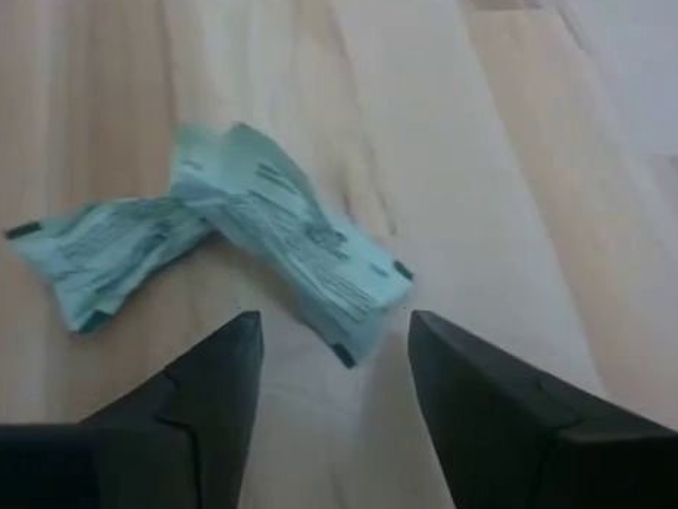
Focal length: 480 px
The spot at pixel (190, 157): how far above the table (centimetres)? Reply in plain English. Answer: It's 1.6 cm up.
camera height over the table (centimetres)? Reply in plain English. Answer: It's 11.2 cm up.
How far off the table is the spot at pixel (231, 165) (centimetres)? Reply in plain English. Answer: It's 1.9 cm up.
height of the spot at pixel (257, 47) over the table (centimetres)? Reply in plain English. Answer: Its height is 0.0 cm.
